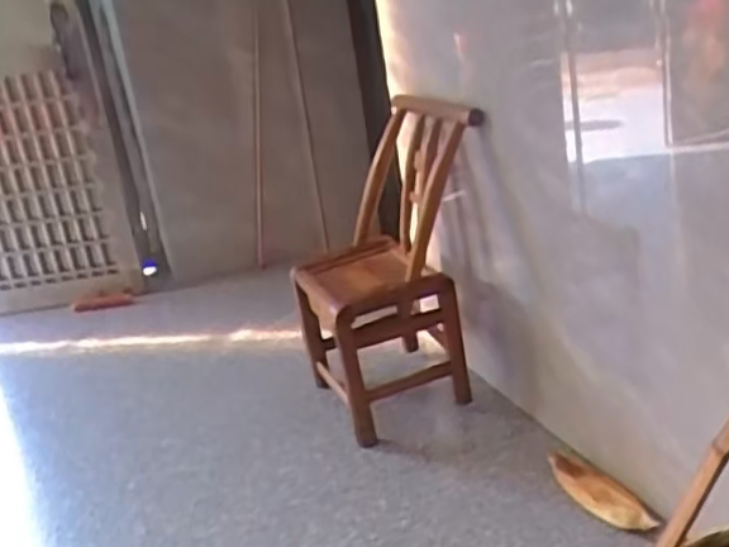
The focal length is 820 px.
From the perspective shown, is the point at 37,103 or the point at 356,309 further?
the point at 37,103

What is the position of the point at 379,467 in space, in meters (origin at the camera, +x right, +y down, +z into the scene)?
(0.027, 0.360, 1.520)

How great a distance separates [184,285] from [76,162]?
471 millimetres

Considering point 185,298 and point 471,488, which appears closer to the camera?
point 471,488

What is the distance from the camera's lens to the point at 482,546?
1.288 m

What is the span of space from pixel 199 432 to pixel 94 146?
91.9cm

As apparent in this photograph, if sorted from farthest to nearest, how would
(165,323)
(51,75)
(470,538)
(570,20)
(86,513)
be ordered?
(165,323) > (51,75) > (570,20) > (86,513) > (470,538)

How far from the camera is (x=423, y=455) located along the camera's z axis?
154.6 centimetres

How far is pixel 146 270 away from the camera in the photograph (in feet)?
8.427

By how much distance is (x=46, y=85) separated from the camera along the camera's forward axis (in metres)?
2.113

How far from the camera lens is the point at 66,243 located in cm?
237.9

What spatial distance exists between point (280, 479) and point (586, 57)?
1.385 m

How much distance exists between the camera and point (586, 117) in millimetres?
2162

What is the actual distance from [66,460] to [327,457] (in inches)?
20.23

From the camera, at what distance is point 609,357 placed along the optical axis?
1.489 meters

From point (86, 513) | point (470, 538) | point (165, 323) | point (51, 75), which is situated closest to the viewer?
point (470, 538)

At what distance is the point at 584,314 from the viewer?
4.805ft

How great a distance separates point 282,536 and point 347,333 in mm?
372

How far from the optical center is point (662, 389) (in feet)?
3.744

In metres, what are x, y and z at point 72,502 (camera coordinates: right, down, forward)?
(-0.534, 0.419, 1.525)

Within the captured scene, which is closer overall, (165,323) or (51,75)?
(51,75)

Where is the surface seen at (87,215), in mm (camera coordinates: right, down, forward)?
(-770, -161, 2319)

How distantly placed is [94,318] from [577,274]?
1.537m
